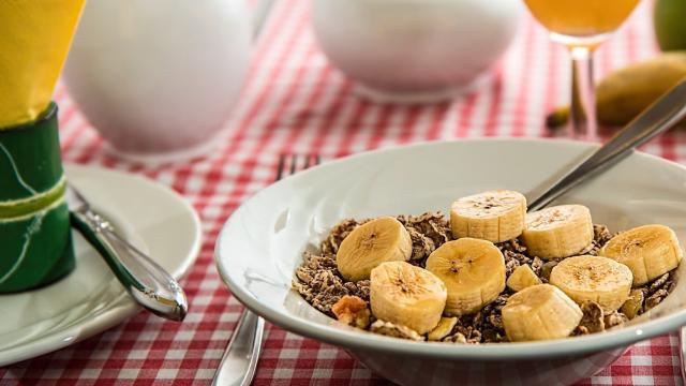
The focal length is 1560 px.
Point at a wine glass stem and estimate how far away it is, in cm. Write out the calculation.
Position in the image: (583, 95)
Edge pixels: (581, 46), (584, 139)
Apparent span = sqrt((584 - 581)^2 + (139 - 46)^2) = 93 px
Real span ≈ 5.1 cm
Depth = focal length * real span / apparent span = 1560 * 5.1 / 93 = 85.5 cm
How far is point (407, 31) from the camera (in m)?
0.91
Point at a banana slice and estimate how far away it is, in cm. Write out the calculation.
Position in the image: (594, 281)
Edge pixels: (552, 271), (630, 288)
Apparent span = sqrt((630 - 552)^2 + (288 - 271)^2) = 80 px
Real span ≈ 3.2 cm
Depth = focal length * real span / apparent span = 1560 * 3.2 / 80 = 62.4 cm
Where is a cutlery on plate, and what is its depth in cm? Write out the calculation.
Position in the image: (129, 262)
Edge pixels: (68, 190), (182, 320)
Apparent span = sqrt((182 - 68)^2 + (320 - 190)^2) = 173 px
Real span ≈ 7.7 cm
Depth = focal length * real span / apparent span = 1560 * 7.7 / 173 = 69.4 cm
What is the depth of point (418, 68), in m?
0.93
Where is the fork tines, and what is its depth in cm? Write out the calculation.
Position in the image: (295, 163)
Edge pixels: (277, 168), (319, 157)
Apparent span = sqrt((319 - 277)^2 + (168 - 157)^2) = 43 px
Real span ≈ 2.4 cm
Depth = focal length * real span / apparent span = 1560 * 2.4 / 43 = 87.1 cm
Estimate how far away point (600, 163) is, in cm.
70.1
